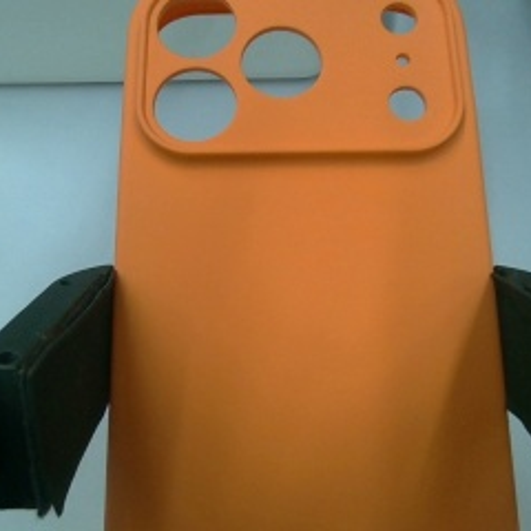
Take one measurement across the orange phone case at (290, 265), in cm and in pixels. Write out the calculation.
True size ≈ 6.7 cm
Edge pixels: (118, 265), (490, 265)
Size in the image = 490 - 118 = 372 px
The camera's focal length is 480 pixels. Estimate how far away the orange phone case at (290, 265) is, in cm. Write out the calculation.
Distance = focal length * true size / size in the image = 480 * 6.7 / 372 = 8.6 cm
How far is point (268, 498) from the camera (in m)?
0.078
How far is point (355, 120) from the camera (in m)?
0.089
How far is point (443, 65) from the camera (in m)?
0.092
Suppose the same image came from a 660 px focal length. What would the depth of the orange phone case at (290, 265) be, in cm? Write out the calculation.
Distance = focal length * true size / size in the image = 660 * 6.7 / 372 = 11.9 cm
